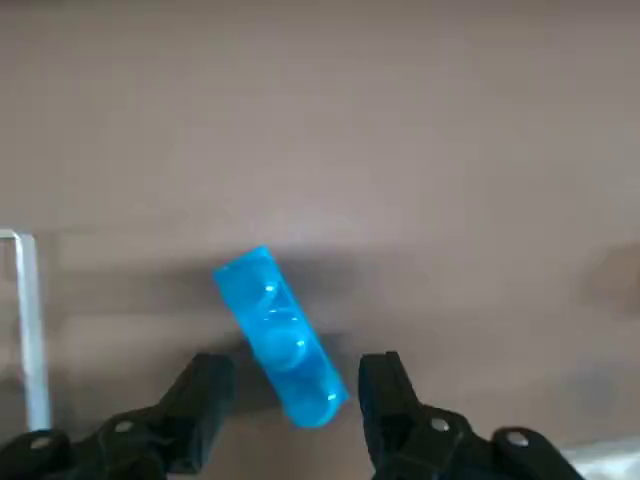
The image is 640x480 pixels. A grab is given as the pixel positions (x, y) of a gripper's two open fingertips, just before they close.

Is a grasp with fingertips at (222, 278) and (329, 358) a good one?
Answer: No

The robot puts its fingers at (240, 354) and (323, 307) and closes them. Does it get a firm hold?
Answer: Yes

